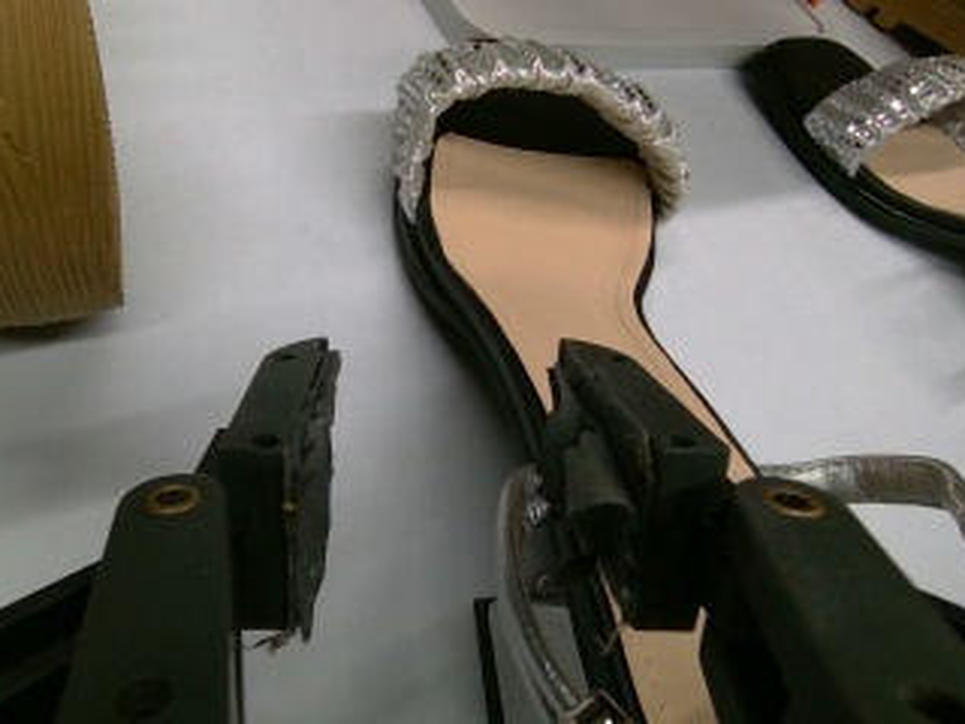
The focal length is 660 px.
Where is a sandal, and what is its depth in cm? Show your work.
Position in the image: (894, 128)
Opposite edges: (876, 225), (903, 61)
Span in pixels = sqrt((903 - 876)^2 + (225 - 61)^2) = 166 px
Actual span ≈ 6.9 cm
Distance from the camera = focal length * actual span / span in pixels = 660 * 6.9 / 166 = 27.4 cm
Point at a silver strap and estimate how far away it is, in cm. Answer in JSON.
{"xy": [511, 64], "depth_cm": 17.0}
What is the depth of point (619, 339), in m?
0.162
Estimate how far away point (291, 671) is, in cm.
13.0
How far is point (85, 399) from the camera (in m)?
0.143
